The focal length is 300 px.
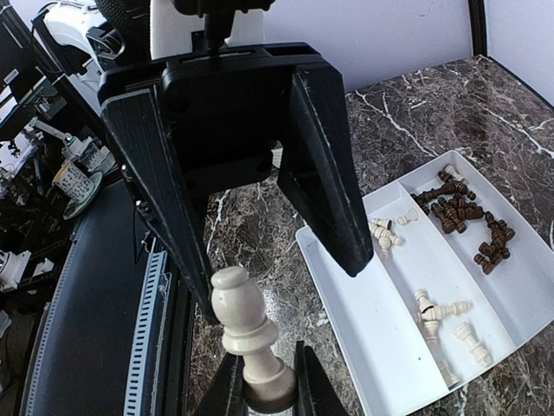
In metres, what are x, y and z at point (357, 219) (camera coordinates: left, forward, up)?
(-0.028, 0.092, -0.004)

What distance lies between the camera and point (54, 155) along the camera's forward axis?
2.870 m

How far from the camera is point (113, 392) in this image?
1.243ft

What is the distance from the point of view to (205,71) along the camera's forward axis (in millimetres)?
101

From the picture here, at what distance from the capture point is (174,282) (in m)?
0.481

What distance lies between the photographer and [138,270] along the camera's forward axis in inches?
21.06

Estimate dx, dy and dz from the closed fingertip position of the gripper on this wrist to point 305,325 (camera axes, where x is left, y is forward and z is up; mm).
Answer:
(-44, 254, -93)

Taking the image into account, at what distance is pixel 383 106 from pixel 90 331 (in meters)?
0.744

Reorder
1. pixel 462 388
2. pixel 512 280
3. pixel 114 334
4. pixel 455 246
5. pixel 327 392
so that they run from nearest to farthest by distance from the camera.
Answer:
pixel 327 392 → pixel 462 388 → pixel 512 280 → pixel 455 246 → pixel 114 334

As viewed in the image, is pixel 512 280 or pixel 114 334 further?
pixel 114 334

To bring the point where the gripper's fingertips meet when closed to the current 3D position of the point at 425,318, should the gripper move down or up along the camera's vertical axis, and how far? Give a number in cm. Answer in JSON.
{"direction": "down", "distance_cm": 6.7}

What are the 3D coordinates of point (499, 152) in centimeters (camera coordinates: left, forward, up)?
(-36.5, 36.5, 8.9)

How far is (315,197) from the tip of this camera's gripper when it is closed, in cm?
6.7

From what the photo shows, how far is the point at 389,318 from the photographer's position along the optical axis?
0.306 meters

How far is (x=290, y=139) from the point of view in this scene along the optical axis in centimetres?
13.1

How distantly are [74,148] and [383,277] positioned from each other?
1342mm

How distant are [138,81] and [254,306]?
0.099 meters

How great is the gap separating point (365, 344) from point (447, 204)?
0.211 metres

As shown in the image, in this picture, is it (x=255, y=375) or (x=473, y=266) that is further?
(x=473, y=266)

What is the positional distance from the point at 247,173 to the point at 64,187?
87.8 cm

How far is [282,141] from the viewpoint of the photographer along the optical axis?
142mm

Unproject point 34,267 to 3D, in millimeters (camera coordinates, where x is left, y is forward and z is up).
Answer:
(759, 739, -189)

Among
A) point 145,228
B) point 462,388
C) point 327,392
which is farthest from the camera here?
point 145,228

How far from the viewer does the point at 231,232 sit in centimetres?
50.0

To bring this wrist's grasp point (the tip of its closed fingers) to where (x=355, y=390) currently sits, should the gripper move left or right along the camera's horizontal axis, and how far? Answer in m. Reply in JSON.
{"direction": "right", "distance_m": 0.094}

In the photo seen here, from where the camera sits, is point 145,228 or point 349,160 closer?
point 349,160
